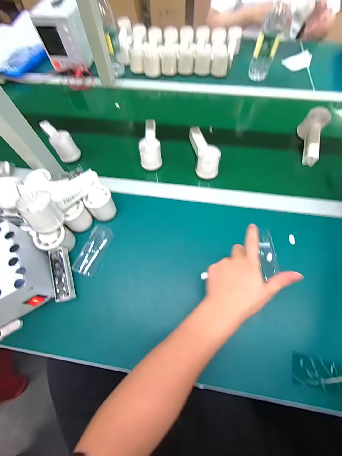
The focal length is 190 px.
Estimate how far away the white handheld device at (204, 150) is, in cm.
49.6
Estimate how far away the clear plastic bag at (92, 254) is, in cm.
39.9
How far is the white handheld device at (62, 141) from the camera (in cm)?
53.0
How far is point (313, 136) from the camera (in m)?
0.485
